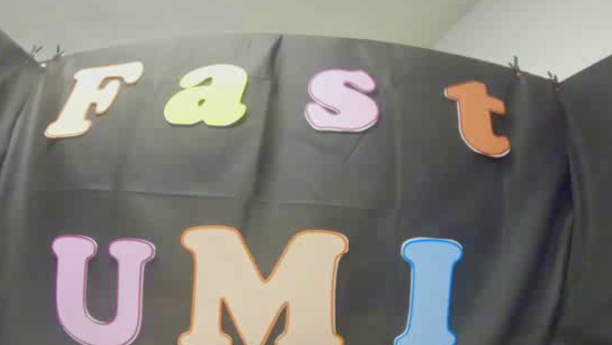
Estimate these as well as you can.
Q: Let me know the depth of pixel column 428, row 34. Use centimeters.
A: About 216 cm from the camera.
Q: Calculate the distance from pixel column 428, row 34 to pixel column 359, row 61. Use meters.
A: Somewhere around 1.48 m.
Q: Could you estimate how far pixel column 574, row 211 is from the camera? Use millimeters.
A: About 821 mm from the camera.
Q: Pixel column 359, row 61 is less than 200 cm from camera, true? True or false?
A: True
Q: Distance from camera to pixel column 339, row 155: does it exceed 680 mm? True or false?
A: True
